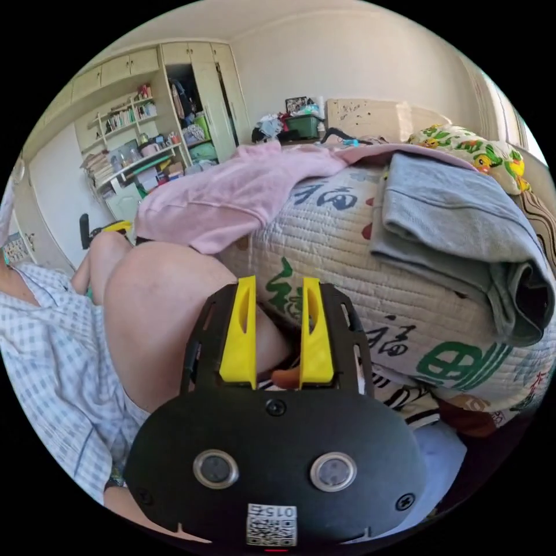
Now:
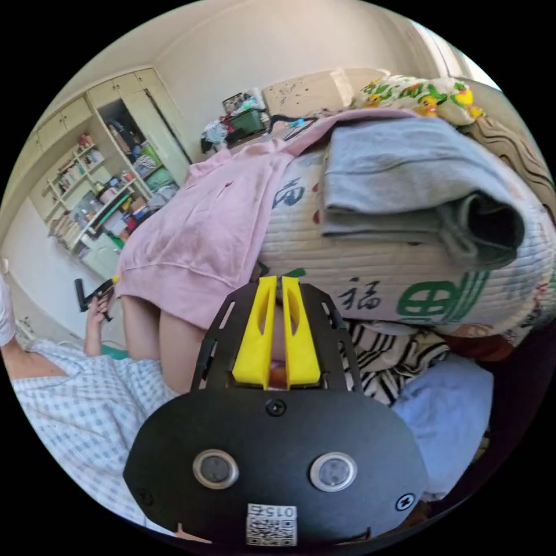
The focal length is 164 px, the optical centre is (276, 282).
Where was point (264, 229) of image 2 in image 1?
[302, 225]
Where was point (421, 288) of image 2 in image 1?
[451, 348]
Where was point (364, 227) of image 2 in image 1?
[419, 259]
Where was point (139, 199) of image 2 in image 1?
[178, 164]
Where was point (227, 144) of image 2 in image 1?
[279, 141]
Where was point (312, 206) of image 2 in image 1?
[364, 218]
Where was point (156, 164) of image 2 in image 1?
[205, 137]
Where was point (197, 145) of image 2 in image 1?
[249, 132]
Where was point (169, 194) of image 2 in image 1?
[208, 169]
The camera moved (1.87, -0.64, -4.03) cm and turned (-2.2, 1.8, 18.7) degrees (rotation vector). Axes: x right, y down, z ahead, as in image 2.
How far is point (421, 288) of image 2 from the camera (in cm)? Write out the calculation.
Match in image 1: (451, 348)
Lens distortion: too large to triangulate
Depth: about 16.2 cm
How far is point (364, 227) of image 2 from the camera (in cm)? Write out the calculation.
Match in image 1: (419, 259)
Lens distortion: too large to triangulate
Depth: about 16.3 cm
